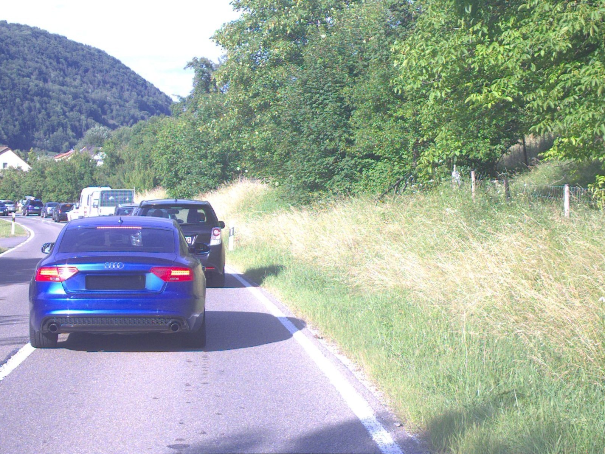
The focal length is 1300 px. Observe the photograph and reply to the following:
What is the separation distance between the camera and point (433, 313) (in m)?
15.0

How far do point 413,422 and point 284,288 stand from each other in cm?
1379

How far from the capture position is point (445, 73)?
22.0 m

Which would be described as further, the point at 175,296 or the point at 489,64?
the point at 489,64

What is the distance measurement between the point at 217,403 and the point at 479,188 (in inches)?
937

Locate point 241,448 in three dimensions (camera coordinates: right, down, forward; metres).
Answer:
(-0.39, 1.39, 8.14)

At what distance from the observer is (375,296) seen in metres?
18.6

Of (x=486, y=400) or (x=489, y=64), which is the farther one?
(x=489, y=64)

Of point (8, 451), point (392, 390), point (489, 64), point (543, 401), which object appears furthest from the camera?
point (489, 64)

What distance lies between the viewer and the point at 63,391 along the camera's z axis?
1053cm

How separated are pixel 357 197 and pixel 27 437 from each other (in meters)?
37.9

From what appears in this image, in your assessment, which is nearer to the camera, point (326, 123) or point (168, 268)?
point (168, 268)

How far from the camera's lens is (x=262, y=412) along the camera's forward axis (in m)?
9.60

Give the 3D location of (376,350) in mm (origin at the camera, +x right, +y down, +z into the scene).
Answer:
(734, 1222, 12897)

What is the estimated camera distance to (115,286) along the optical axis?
1262cm

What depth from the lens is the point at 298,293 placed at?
804 inches

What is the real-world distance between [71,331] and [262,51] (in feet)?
135

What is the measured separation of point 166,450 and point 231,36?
46541 millimetres

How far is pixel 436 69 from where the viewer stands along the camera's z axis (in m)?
22.0

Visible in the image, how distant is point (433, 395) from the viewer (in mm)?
9732

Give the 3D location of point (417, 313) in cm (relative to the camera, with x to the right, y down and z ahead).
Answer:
(138, 103, 1554)

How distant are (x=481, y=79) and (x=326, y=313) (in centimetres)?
798

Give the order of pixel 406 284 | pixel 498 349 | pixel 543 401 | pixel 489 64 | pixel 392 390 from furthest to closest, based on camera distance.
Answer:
pixel 489 64
pixel 406 284
pixel 498 349
pixel 392 390
pixel 543 401
